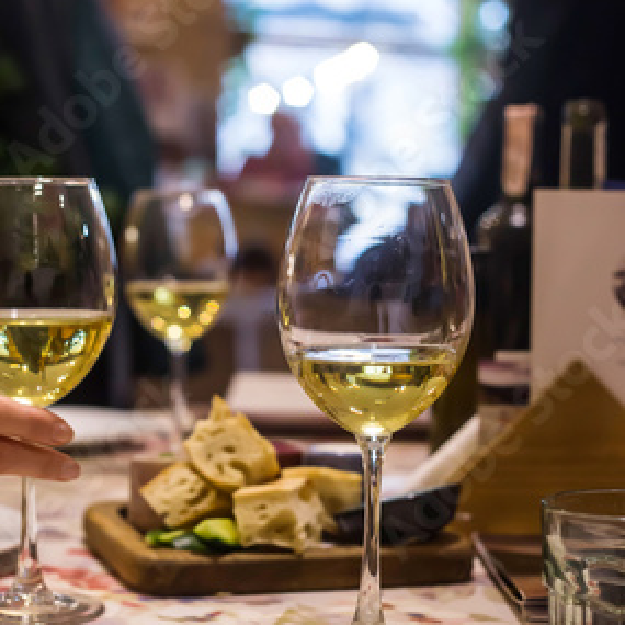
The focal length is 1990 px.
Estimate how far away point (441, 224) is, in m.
1.02
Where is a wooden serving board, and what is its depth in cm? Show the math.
Location: (266, 564)
Edges: (91, 547), (468, 569)
Apparent span = √((468 - 91)² + (569 - 547)²) = 378 px
Physical span ≈ 22.3 cm
Depth = focal length × physical span / apparent span = 1990 × 22.3 / 378 = 117.4 cm
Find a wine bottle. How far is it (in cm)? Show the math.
Location: (512, 233)
Edges: (505, 349), (518, 106)
Apparent span = √((518 - 505)² + (349 - 106)²) = 243 px
Physical span ≈ 17.1 cm
Depth = focal length × physical span / apparent span = 1990 × 17.1 / 243 = 140.0 cm
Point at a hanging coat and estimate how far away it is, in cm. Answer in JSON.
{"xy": [40, 18], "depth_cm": 352.9}
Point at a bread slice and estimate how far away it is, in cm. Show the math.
Location: (231, 450)
Edges: (196, 426), (273, 479)
Apparent span = √((273 - 196)² + (479 - 426)²) = 93 px
Physical span ≈ 5.6 cm
Depth = focal length × physical span / apparent span = 1990 × 5.6 / 93 = 119.8 cm
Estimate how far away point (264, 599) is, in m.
1.15
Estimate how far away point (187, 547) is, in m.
1.18
